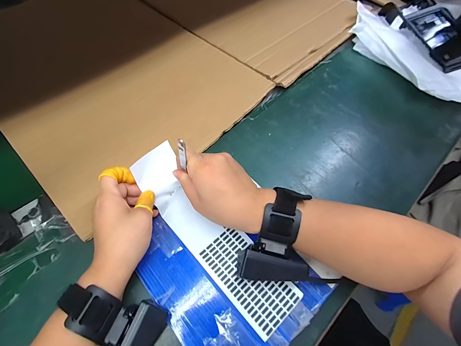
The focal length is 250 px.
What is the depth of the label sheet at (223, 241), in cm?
29.6
